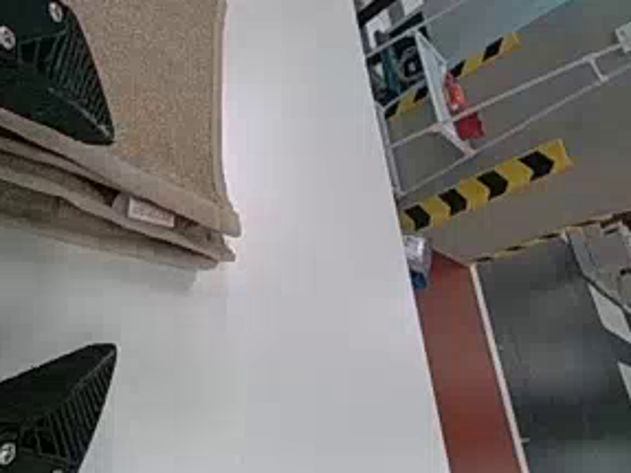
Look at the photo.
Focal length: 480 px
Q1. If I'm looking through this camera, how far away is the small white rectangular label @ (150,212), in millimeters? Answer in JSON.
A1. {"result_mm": 234}

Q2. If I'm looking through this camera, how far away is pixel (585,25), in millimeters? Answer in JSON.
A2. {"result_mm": 2017}

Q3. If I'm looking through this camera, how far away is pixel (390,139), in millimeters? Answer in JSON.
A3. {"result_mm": 2537}

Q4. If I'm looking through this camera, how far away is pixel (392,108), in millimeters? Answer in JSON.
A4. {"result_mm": 2573}

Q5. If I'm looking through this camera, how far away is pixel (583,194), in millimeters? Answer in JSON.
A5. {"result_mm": 2225}

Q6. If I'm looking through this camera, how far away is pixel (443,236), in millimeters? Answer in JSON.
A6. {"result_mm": 2483}

